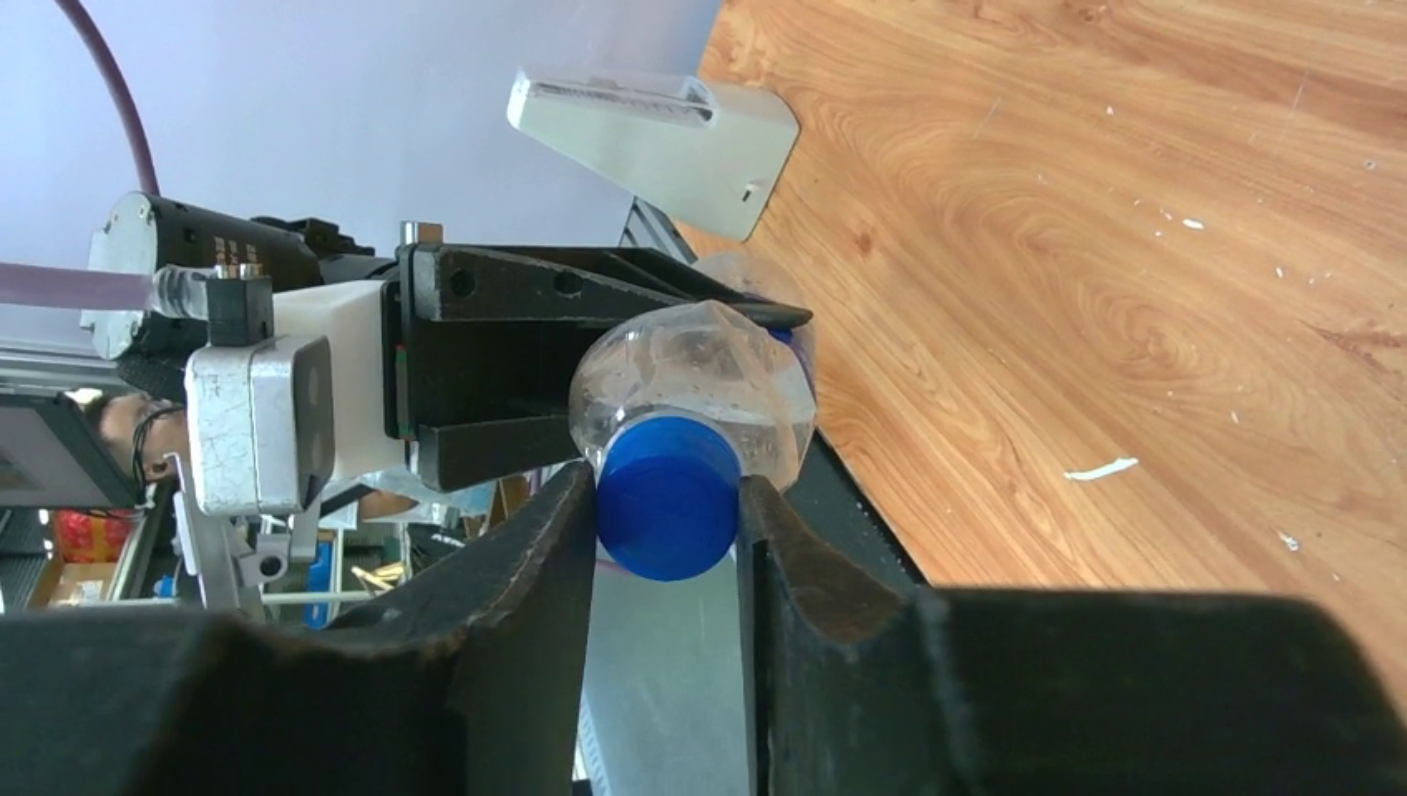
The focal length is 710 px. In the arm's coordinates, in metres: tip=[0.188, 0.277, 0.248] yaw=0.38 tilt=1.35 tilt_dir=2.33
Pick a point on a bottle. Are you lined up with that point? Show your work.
Bottle: at (691, 385)
Spot straight below the gripper: (1230, 519)
Gap right in the picture ≈ -0.012 m
Gap up in the picture ≈ 0.024 m
Picture right, in the arm's axes = (cos(yaw), sin(yaw)) = (cos(0.38), sin(0.38)) = (0.929, 0.371)
Picture up, in the arm's axes = (-sin(yaw), cos(yaw)) = (-0.371, 0.929)
Move = gap right × picture right + gap up × picture up = -0.012 × (0.929, 0.371) + 0.024 × (-0.371, 0.929) = (-0.020, 0.018) m
Target = tip + move = (0.188, 0.277) + (-0.020, 0.018) = (0.168, 0.295) m
Distance to move = √((-0.020)² + 0.018²) = 0.027 m
Lined up (within 0.02 m)? 0.027 ≥ 0.02, so no
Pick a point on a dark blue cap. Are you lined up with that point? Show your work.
Dark blue cap: at (671, 471)
Spot straight below the gripper: (1230, 519)
Gap right in the picture ≈ 0.011 m (measured parallel to the ground, though from here the point appears left of the landing spot)
Gap up in the picture ≈ 0.000 m
Picture right, in the arm's axes = (cos(yaw), sin(yaw)) = (cos(0.38), sin(0.38)) = (0.929, 0.371)
Picture up, in the arm's axes = (-sin(yaw), cos(yaw)) = (-0.371, 0.929)
Move = gap right × picture right + gap up × picture up = 0.011 × (0.929, 0.371) + 0.000 × (-0.371, 0.929) = (0.010, 0.004) m
Target = tip + move = (0.188, 0.277) + (0.010, 0.004) = (0.198, 0.281) m
Distance to move = √(0.010² + 0.004²) = 0.011 m
Lined up (within 0.02 m)? 0.011 < 0.02, so yes
